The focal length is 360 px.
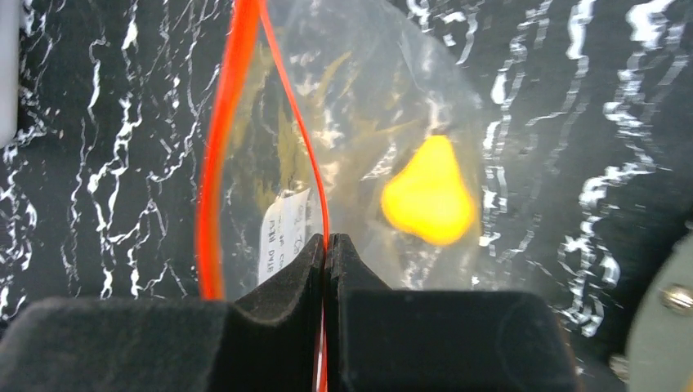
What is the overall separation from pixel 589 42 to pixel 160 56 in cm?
40.7

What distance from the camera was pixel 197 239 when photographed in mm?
374

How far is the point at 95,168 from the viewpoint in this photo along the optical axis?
1.251 feet

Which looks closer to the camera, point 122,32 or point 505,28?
point 505,28

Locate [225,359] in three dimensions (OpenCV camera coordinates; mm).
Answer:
(-14, 18, 40)

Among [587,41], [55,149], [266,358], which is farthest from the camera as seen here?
[55,149]

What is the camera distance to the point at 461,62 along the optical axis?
32.3 centimetres

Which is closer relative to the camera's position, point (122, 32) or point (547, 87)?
point (547, 87)

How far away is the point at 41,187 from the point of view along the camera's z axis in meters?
0.39

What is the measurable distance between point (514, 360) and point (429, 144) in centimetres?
31.4

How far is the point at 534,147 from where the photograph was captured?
1.058 feet

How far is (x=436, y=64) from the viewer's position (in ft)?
1.07

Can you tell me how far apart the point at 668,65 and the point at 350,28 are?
27.8 cm

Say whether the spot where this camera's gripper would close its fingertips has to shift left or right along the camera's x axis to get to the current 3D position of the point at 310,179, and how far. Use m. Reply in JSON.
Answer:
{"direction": "left", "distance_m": 0.027}

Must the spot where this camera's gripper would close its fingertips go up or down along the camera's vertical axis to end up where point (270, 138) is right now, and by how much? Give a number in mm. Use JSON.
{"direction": "up", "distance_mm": 78}

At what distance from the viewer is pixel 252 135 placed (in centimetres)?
35.5

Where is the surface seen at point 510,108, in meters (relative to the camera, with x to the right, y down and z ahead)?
(0.149, -0.083, 0.322)

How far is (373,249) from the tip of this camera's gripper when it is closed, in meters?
0.21

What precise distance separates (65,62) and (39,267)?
0.23 meters

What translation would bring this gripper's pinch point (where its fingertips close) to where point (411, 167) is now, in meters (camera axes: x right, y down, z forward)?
(0.068, -0.047, 0.181)

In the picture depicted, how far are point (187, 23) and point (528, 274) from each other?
0.41 m

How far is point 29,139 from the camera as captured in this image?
388mm

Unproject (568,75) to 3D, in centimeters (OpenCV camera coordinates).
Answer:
(19.7, -11.1, 31.3)

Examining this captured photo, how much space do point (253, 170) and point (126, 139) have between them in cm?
14.5

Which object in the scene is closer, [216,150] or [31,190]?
[216,150]

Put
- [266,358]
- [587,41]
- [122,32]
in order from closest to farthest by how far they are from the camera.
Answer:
[266,358]
[587,41]
[122,32]

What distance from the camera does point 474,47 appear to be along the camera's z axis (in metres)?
0.32
